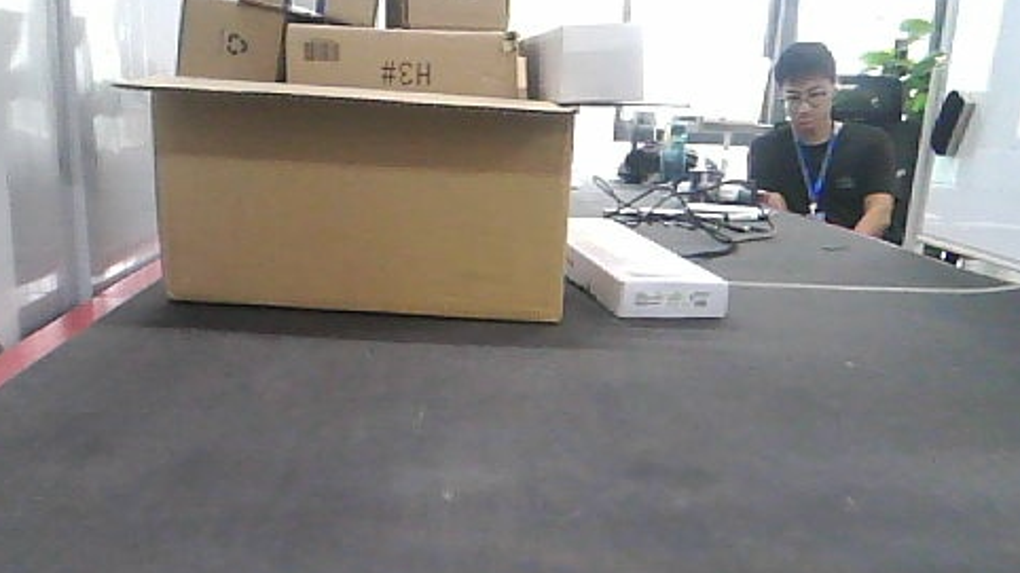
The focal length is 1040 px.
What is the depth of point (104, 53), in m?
1.320
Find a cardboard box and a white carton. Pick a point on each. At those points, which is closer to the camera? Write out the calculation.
Cardboard box: pixel (303, 197), depth ≈ 114.8 cm
White carton: pixel (633, 273), depth ≈ 129.0 cm
Compare the depths: 114.8 < 129.0
Closer: cardboard box
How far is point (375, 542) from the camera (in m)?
0.612
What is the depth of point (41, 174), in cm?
113.2
